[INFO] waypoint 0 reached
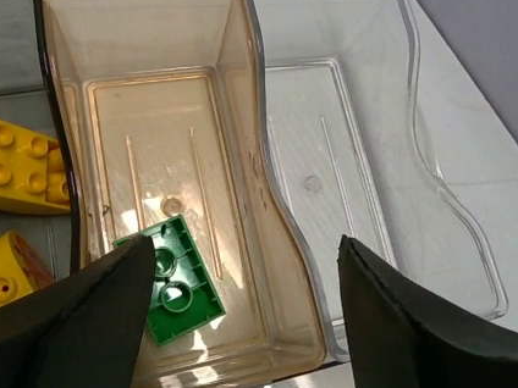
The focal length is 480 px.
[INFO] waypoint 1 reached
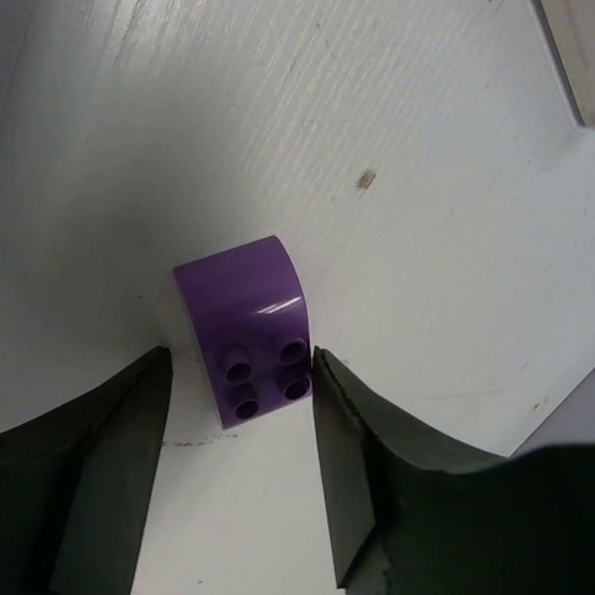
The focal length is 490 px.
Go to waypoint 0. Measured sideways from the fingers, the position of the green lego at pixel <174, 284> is 3.3 centimetres to the left.
